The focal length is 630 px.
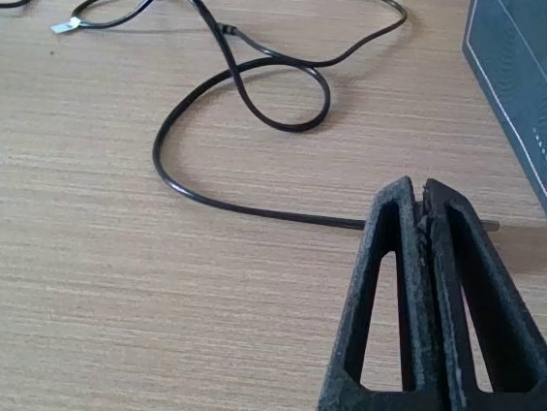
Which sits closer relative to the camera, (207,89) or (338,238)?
(338,238)

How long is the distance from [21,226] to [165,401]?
0.414 ft

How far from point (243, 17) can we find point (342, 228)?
20.8cm

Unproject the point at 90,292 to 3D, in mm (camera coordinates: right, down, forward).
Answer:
(-80, 39, 291)

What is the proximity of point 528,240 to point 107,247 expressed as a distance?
0.20 metres

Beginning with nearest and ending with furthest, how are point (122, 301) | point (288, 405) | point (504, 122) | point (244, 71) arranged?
point (288, 405), point (122, 301), point (504, 122), point (244, 71)

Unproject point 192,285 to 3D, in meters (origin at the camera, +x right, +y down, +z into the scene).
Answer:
(-0.035, 0.036, 0.288)

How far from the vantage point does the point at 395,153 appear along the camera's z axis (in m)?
0.34

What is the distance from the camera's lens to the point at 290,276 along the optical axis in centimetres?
28.7

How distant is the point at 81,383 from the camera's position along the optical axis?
10.22 inches

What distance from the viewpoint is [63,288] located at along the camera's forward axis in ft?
0.96

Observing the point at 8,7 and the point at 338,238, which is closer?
the point at 338,238

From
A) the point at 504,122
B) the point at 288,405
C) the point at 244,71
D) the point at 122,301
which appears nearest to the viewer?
the point at 288,405

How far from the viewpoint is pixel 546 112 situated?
0.29 meters

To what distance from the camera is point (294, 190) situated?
32.6 cm

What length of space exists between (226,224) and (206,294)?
0.137ft

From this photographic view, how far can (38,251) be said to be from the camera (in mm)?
311

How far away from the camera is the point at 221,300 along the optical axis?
11.06 inches

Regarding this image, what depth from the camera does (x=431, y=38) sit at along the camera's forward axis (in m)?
0.42

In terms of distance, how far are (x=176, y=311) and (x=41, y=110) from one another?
0.569 feet

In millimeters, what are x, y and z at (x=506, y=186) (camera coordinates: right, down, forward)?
(124, -10, 318)

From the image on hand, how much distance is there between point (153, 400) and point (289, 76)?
8.73 inches
